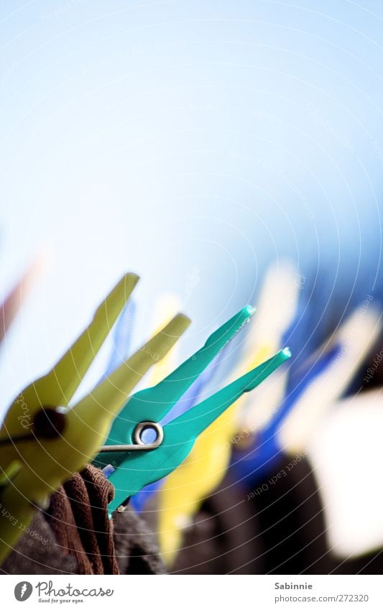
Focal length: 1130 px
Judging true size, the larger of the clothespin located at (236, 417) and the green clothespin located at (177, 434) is the clothespin.
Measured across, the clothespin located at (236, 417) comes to 1.0 centimetres.
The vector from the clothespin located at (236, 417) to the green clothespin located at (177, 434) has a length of 2.6 centimetres.
